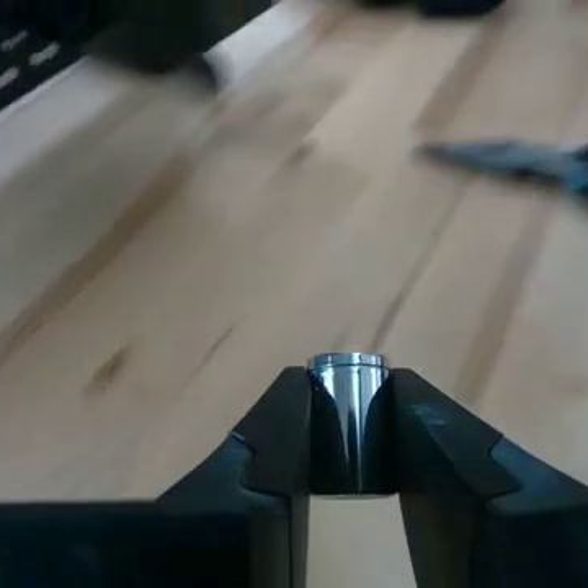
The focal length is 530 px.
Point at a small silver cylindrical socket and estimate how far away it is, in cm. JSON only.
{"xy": [350, 374], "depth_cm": 9.4}
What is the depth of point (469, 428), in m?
0.077
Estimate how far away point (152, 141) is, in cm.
27.4
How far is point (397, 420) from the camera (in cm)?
8.8
